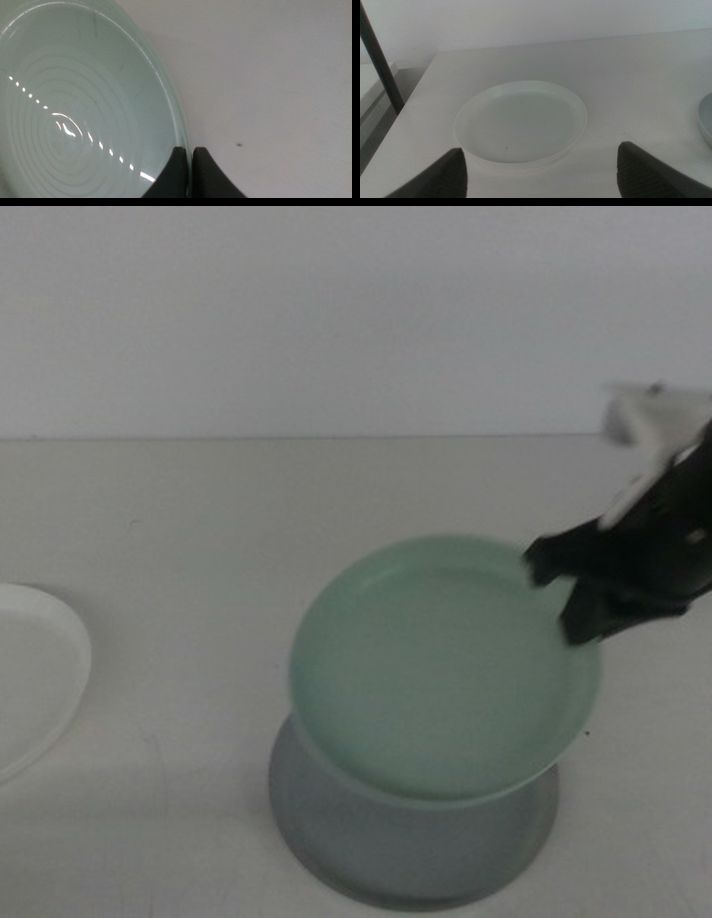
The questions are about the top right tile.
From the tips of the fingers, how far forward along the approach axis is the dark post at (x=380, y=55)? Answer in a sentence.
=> The forward offset of the dark post at (x=380, y=55) from the gripper's fingertips along the tool axis is 28.5 centimetres.
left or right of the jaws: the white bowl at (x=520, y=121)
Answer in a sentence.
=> In the photo, the white bowl at (x=520, y=121) is found to the left of the gripper.
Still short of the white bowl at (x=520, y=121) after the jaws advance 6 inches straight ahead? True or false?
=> True
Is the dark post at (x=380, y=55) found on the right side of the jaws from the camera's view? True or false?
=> False
